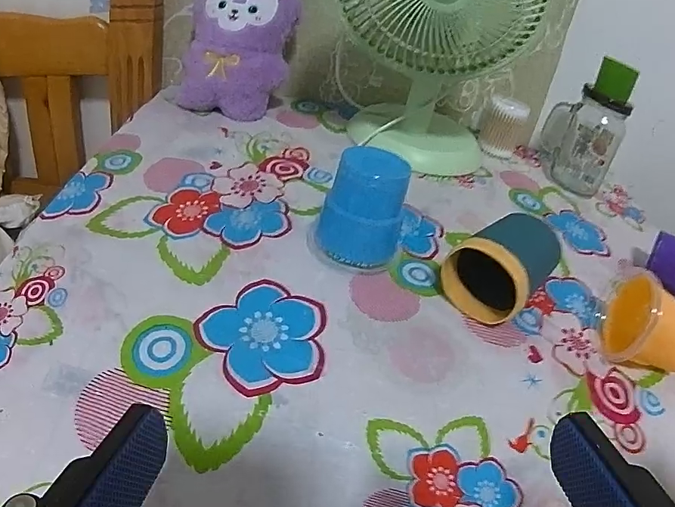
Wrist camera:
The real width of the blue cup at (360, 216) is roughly 6 centimetres.
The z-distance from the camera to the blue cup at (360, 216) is 33 centimetres.
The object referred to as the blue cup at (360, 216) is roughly 9 centimetres long.
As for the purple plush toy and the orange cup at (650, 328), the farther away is the purple plush toy.
